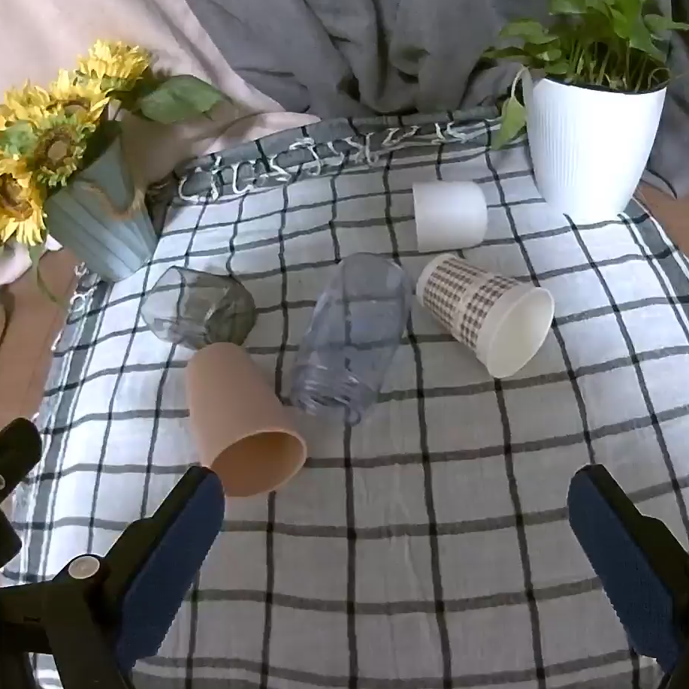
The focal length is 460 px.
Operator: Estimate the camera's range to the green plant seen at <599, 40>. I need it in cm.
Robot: About 32.1 cm.
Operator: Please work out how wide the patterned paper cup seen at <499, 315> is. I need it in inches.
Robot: About 2.4 in.
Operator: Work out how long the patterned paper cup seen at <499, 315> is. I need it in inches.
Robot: About 4.2 in.
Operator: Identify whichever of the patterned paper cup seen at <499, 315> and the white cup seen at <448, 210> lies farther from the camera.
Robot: The white cup.
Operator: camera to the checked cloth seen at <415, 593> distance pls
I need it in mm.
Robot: About 268 mm.
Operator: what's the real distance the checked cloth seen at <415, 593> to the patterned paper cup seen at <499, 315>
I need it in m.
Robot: About 0.193 m.
